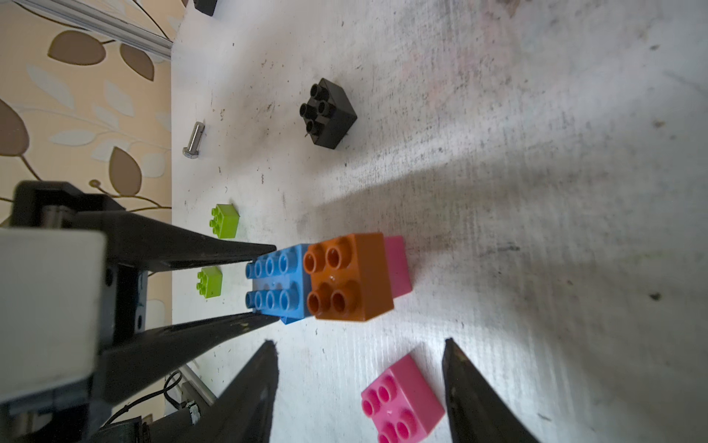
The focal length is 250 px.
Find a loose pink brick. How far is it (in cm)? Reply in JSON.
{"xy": [402, 406], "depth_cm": 12.5}
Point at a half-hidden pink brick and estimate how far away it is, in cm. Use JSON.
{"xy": [398, 264], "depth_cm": 14.1}
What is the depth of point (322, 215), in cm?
20.1
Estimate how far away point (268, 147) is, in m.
0.266
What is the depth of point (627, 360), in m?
0.086
